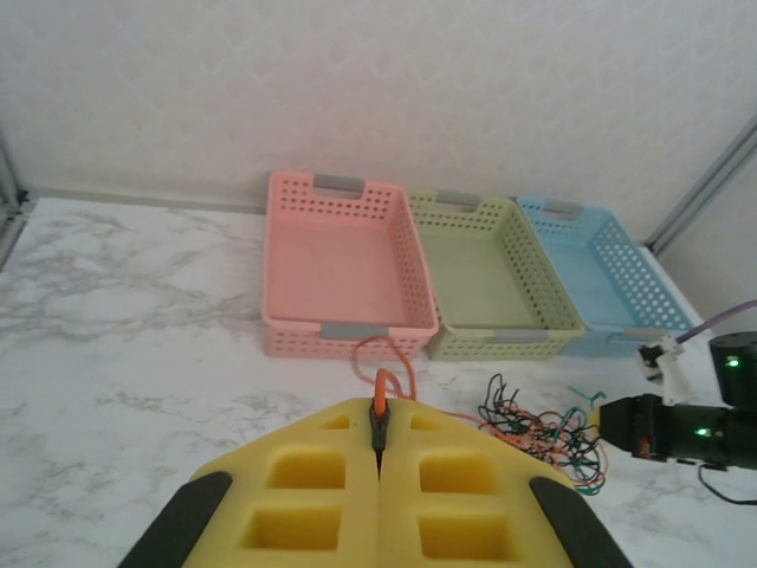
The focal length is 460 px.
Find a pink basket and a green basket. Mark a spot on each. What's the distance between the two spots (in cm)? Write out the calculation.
Pink basket: pixel (348, 281), depth ≈ 68.4 cm
Green basket: pixel (503, 302), depth ≈ 73.7 cm
Gap across the image ≈ 24.7 cm
Depth gap = 73.7 − 68.4 = 5.3 cm
Straight-line distance = √(gap across the image² + depth gap²) = √(24.7² + 5.3²) = 25.3 cm
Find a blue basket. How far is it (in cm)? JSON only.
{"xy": [627, 308], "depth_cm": 79.8}
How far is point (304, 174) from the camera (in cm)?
70.1
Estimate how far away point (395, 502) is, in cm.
6.1
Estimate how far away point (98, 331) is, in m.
0.54
